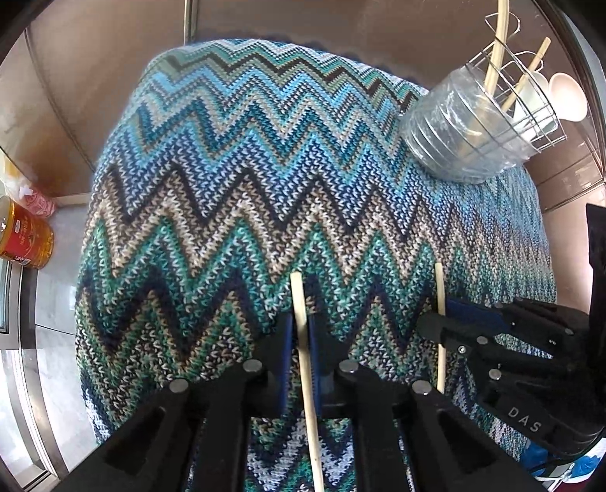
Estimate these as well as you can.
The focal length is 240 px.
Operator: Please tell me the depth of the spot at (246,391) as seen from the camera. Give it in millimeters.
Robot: Estimated at 66 millimeters.
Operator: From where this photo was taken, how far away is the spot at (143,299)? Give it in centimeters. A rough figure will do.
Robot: Its depth is about 10 centimeters.
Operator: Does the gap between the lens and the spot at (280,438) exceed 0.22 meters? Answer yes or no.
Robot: no
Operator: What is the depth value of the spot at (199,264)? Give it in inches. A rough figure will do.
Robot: The spot at (199,264) sits about 4 inches away.
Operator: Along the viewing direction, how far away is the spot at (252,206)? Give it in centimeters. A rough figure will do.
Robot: Its depth is about 13 centimeters.
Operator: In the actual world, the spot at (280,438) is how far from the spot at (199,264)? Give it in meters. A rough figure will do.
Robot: About 0.10 meters.
